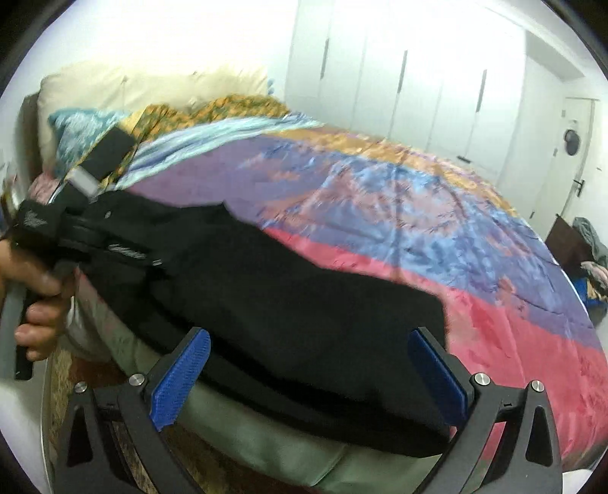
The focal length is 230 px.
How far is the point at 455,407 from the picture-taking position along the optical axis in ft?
0.198

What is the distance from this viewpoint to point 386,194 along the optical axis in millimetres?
525

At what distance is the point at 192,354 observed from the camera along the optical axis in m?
0.091

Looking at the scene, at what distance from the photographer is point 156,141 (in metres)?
0.654

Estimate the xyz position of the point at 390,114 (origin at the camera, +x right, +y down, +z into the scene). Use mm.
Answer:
(744, -1253, 1645)

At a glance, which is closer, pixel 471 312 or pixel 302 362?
pixel 302 362

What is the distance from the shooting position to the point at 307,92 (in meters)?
1.750

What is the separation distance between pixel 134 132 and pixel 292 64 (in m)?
1.782

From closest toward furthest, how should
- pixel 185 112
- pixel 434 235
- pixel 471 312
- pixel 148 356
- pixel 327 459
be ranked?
pixel 327 459, pixel 148 356, pixel 471 312, pixel 434 235, pixel 185 112

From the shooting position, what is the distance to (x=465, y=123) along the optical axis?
1.435 metres

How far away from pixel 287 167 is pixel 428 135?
1.742 m

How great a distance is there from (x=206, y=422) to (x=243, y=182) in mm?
461

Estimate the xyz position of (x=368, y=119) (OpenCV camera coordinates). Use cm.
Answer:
(56.0, -122.6, 172.8)

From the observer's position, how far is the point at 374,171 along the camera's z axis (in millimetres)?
662

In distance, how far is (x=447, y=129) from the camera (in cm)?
153.9

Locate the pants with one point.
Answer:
[304,304]

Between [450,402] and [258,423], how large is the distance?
143mm

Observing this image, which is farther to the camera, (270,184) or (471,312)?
(270,184)
